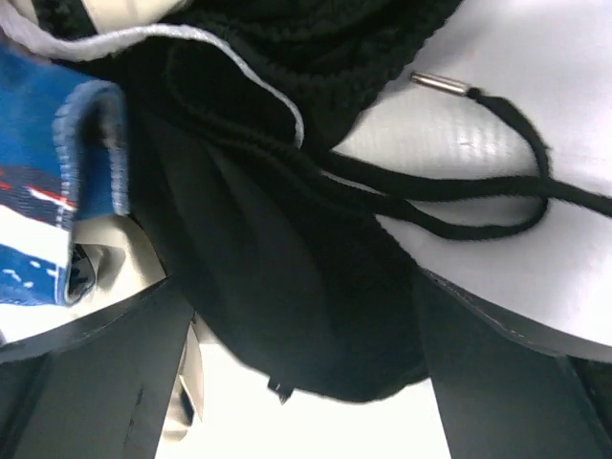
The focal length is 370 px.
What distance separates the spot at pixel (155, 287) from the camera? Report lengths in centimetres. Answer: 12.2 centimeters or so.
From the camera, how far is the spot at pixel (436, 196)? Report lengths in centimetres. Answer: Close to 14.3 centimeters.
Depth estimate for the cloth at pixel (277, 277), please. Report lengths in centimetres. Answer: It's 12.7 centimeters away.
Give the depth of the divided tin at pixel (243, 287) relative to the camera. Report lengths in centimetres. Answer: I can't answer that: there isn't a divided tin in the photo.
